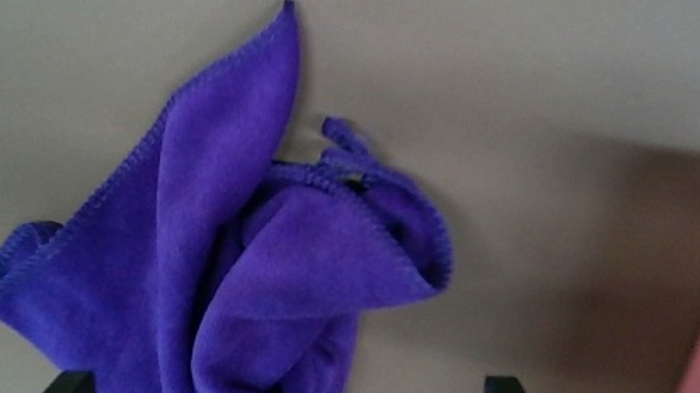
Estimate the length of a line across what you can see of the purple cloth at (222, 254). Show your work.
Physical span ≈ 13.9 cm
Edge pixels: (133, 152), (343, 391)
Span in the image = √((343 - 133)² + (391 - 152)²) = 318 px
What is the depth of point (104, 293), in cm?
28.2
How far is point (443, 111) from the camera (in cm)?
26.4
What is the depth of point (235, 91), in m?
0.255
